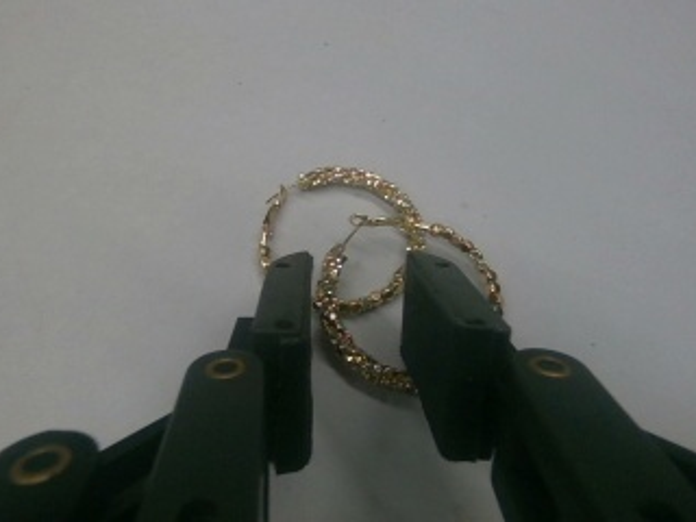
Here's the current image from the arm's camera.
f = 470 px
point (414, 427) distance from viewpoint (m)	0.11
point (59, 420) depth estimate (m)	0.10
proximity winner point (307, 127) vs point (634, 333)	point (634, 333)
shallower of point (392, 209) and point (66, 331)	point (66, 331)
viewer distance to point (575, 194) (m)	0.14
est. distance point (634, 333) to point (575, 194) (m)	0.04
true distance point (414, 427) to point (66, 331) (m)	0.08
